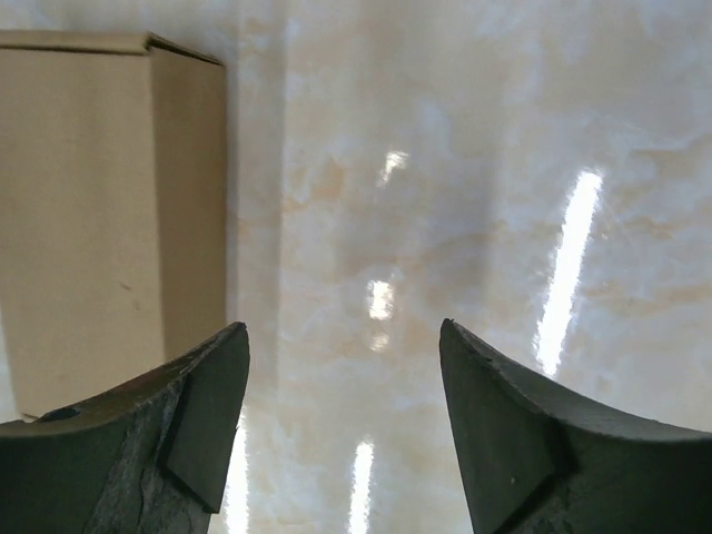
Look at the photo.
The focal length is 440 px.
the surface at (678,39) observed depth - 16 cm
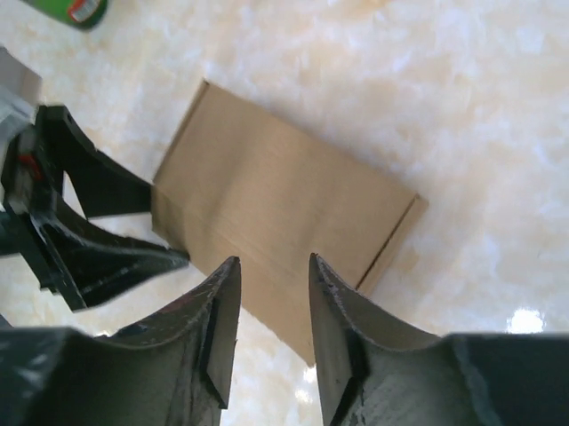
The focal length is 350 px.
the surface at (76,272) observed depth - 23 cm
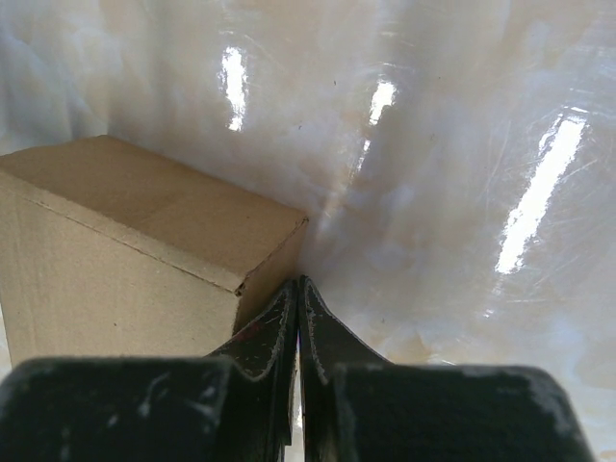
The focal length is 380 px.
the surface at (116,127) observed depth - 15 cm
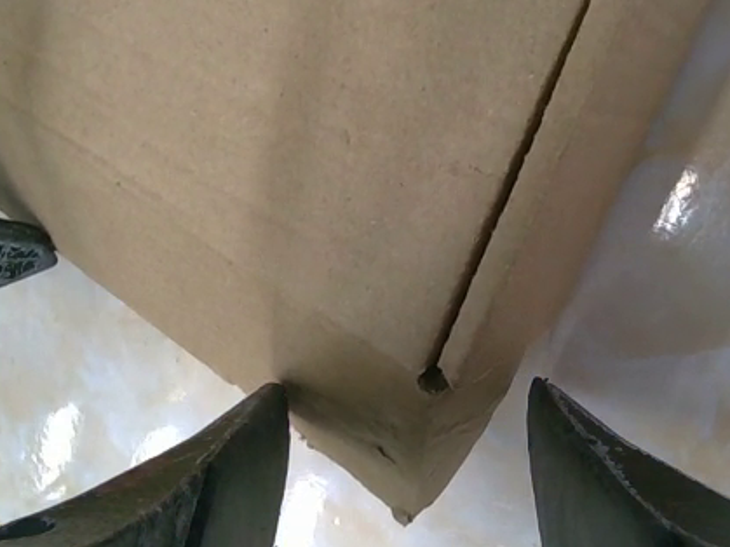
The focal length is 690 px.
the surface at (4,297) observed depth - 27 cm
